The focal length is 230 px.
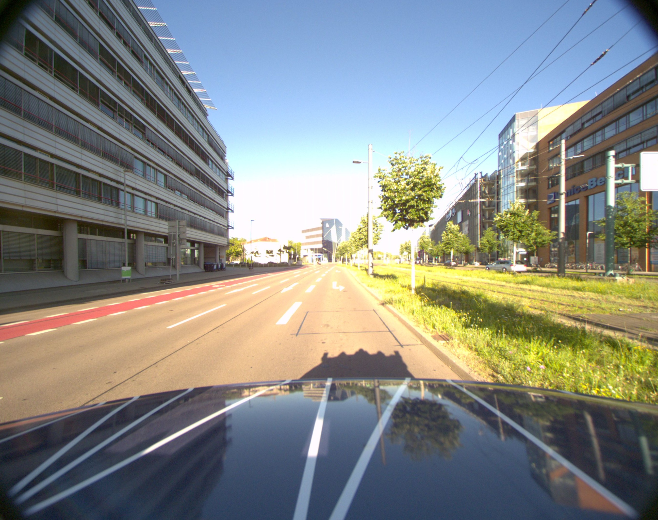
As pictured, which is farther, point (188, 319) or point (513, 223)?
point (513, 223)

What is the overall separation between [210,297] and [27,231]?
11.3 meters

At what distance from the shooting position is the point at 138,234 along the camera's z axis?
67.2 feet

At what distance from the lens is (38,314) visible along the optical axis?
8.67 meters

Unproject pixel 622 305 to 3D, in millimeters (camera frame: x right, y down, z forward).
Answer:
(10692, 1561, 8460)

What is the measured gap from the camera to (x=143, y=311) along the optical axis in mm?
8752

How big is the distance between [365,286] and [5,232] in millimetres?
19057

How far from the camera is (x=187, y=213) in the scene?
2764 cm

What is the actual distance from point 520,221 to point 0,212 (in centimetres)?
3351

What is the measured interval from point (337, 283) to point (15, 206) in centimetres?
1730

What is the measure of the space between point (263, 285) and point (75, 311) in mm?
9044

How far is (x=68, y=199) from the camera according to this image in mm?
13958

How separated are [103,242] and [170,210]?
775 centimetres

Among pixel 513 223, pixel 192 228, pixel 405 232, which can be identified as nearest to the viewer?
pixel 405 232

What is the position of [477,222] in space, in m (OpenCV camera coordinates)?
(38.18, -10.39, 59.89)

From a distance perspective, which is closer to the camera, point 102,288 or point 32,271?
point 32,271

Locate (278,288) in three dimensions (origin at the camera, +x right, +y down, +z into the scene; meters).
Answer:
(-3.31, 1.62, 14.68)

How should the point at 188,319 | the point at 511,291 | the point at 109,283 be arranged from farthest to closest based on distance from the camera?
the point at 109,283
the point at 511,291
the point at 188,319

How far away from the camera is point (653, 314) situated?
7.19 meters

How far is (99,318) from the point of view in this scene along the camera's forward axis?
7.72 m

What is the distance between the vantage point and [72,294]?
12.9 meters

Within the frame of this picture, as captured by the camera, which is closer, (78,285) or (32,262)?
(32,262)

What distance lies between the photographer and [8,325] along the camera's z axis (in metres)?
7.06
